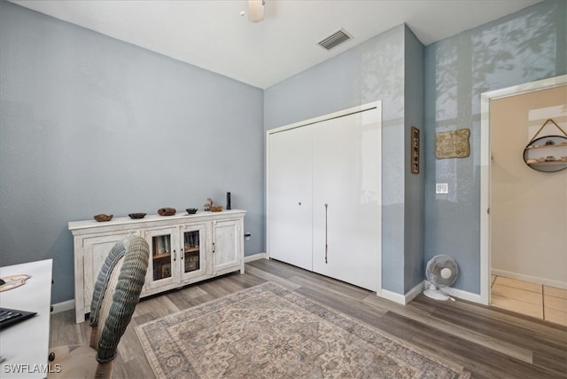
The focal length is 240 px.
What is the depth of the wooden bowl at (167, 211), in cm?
277.0
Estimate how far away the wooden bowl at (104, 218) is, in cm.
233.6
